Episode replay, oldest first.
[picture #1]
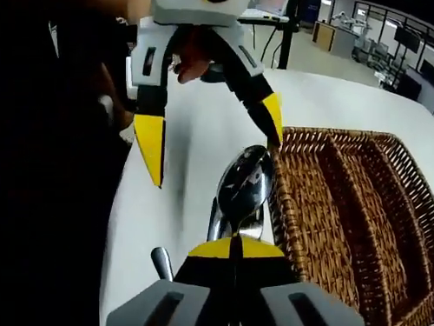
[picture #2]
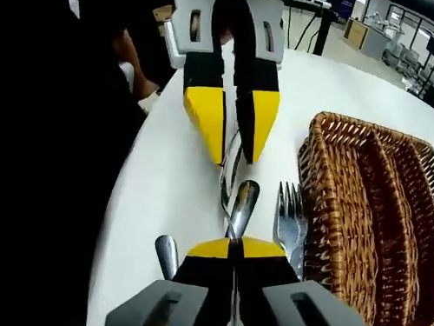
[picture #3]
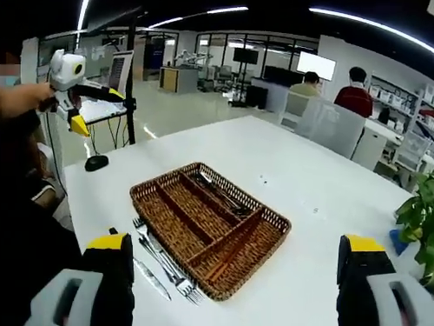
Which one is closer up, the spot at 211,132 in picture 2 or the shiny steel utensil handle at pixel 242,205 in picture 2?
the spot at 211,132 in picture 2

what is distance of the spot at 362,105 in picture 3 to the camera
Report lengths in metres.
approximately 1.53 m

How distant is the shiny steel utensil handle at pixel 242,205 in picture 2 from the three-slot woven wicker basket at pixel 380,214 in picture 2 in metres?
approximately 0.14 m

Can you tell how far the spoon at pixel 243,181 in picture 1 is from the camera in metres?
approximately 0.12 m

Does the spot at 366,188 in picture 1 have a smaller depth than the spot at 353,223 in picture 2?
no

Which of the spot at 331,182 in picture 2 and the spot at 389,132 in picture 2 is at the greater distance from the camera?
the spot at 389,132 in picture 2

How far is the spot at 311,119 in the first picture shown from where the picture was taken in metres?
approximately 0.27 m

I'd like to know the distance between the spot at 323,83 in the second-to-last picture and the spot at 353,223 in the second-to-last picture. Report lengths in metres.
approximately 0.27 m

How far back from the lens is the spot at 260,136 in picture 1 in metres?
approximately 0.25 m

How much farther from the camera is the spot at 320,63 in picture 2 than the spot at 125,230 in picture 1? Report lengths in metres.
0.17 m

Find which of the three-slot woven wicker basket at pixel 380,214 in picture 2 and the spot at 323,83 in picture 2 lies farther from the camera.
the spot at 323,83 in picture 2

